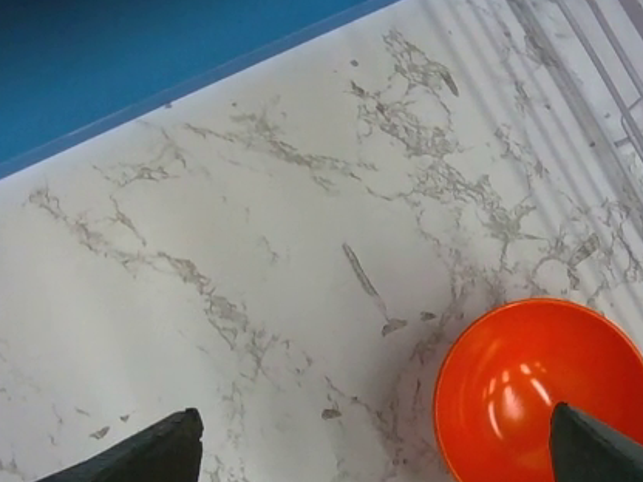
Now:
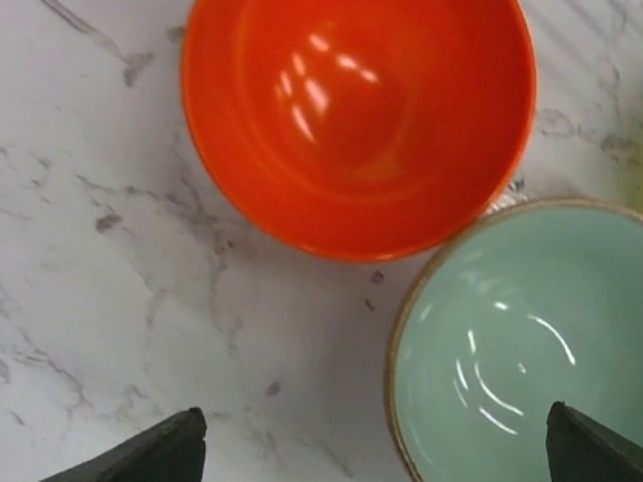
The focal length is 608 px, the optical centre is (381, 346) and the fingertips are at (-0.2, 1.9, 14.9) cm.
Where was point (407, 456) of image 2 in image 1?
out of view
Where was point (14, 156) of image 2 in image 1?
[292, 349]
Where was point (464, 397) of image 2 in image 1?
out of view
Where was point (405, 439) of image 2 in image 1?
out of view
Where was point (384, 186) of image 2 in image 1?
[530, 472]
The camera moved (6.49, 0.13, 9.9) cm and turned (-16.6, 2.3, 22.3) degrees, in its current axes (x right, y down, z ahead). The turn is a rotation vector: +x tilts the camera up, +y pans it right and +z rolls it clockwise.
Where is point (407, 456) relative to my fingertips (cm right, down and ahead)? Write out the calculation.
Same point in image 1: out of view, so can't triangulate
Estimated depth ≈ 19.5 cm
Right of the camera = (x − centre x) × depth ÷ focal length = (407 − 381) × 19.5 ÷ 608 = 0.8 cm
Down from the camera = (y − centre y) × depth ÷ focal length = (456 − 346) × 19.5 ÷ 608 = 3.5 cm
Offset = (right, down, depth) − fingertips = (0.8, 3.5, 19.5) − (-0.2, 1.9, 14.9) = (1.0, 1.6, 4.6) cm
Would closing now pinch that exact spot? no
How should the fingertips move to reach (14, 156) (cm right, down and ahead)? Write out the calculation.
Same point in image 1: (292, 349)
Lens distortion: small
With the camera's turn undone = (292, 349) rotated by (16.6, -2.3, -22.3) degrees = (237, 213)
Disparity in x = 237 − 14 = 223 px
Pixels from centre = 237 − 381 = -144 px
Depth = (focal length × move right − pixels from centre × move ahead) ÷ disparity = (608 × 6.49 − (-144) × 9.9) ÷ 223 = (3945.92 − (-1425.6)) ÷ 223 = 5371.52 ÷ 223 = 24.1 cm
Right of the camera ≈ -14.7 cm
Down from the camera ≈ -7.6 cm
Offset = (right, down, depth) − fingertips = (-14.7, -7.6, 24.1) − (-0.2, 1.9, 14.9) = (-14.5, -9.5, 9.2) cm
Would closing now pinch that exact spot? no
